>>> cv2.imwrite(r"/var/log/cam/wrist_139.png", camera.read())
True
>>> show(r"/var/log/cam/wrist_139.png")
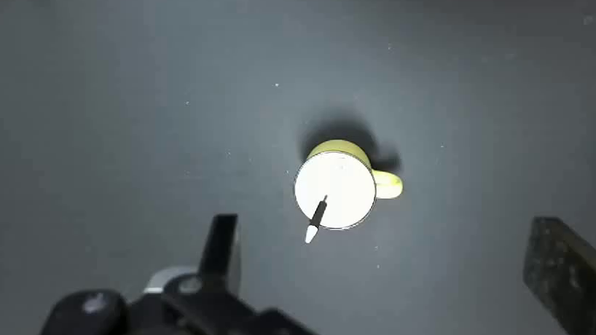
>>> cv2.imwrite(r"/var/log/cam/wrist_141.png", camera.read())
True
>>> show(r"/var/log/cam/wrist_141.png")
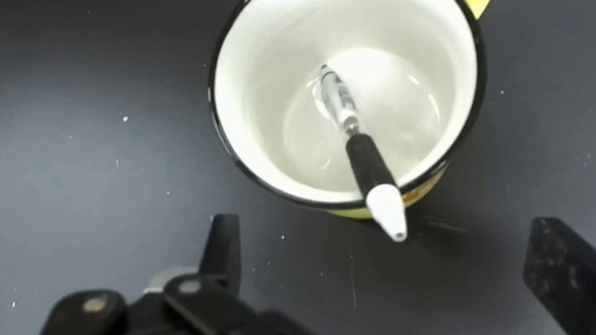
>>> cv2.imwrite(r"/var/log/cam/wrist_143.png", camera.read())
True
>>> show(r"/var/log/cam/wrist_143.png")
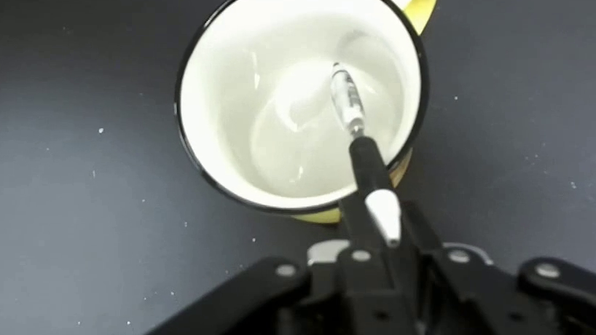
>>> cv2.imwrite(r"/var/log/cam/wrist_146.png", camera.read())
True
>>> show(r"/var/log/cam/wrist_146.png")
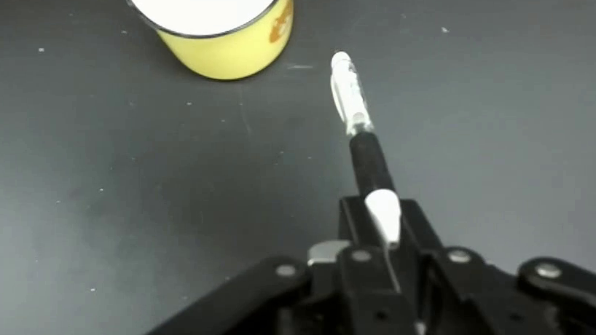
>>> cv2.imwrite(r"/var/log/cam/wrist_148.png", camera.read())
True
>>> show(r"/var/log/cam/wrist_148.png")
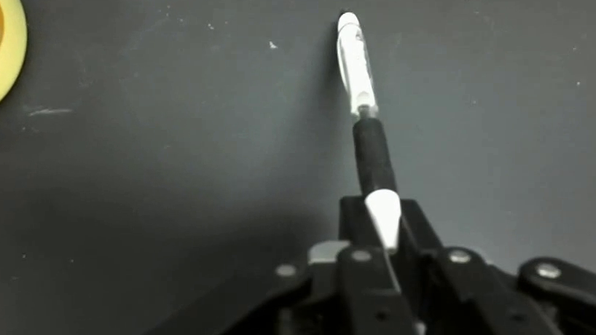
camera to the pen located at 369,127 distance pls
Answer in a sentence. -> The scene depth at the pen located at 369,127 is 188 millimeters.
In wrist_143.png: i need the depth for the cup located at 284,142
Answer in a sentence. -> The cup located at 284,142 appears at a camera distance of 226 millimeters.
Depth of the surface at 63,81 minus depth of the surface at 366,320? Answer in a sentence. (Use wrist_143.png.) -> How much farther the surface at 63,81 is than the surface at 366,320 from the camera: 230 millimeters.
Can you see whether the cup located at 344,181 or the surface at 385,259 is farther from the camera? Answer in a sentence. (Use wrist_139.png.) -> Of the pair the cup located at 344,181 and the surface at 385,259, the one farther out is the surface at 385,259.
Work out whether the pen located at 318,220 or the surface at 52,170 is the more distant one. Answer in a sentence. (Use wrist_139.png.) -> Of the pen located at 318,220 and the surface at 52,170, the more distant from the viewpoint is the surface at 52,170.
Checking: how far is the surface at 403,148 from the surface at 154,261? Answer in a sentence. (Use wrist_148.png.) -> A string stretched from the surface at 403,148 to the surface at 154,261 would measure 119 millimeters.
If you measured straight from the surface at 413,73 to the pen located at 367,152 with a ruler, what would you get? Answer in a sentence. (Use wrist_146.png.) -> distance from the surface at 413,73 to the pen located at 367,152 is roughly 196 millimeters
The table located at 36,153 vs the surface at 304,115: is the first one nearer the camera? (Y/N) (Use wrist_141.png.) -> N
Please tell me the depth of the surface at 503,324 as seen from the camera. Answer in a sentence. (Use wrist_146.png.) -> In camera coordinates, the surface at 503,324 has a depth of 96 millimeters.
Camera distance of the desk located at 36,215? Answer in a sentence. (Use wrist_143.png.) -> The desk located at 36,215 sits 310 millimeters from the camera.
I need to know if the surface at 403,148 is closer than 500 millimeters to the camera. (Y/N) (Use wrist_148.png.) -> Y
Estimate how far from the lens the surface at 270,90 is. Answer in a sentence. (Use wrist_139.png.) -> The distance between the lens and the surface at 270,90 is 681 millimeters.
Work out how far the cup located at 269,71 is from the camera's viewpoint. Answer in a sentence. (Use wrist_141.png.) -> In camera coordinates, the cup located at 269,71 has a depth of 207 millimeters.
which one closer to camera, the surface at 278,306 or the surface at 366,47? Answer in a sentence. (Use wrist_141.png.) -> Of the surface at 278,306 and the surface at 366,47, nearest the camera position is the surface at 366,47.
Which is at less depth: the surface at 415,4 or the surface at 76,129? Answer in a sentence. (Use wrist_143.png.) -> Comparing how far the surface at 415,4 and the surface at 76,129 are from the camera, the nearer is the surface at 415,4.
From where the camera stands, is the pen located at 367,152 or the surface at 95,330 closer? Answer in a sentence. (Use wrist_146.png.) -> Looking at the pen located at 367,152 and the surface at 95,330, what sits nearer the lens is the pen located at 367,152.
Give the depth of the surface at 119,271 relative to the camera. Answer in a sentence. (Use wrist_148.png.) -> The surface at 119,271 appears at a camera distance of 213 millimeters.
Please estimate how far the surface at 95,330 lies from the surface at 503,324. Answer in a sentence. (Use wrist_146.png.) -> From the surface at 95,330 to the surface at 503,324 it is 304 millimeters.
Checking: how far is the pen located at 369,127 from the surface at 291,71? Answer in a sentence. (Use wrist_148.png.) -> The direct distance between the pen located at 369,127 and the surface at 291,71 works out to 68 millimeters.
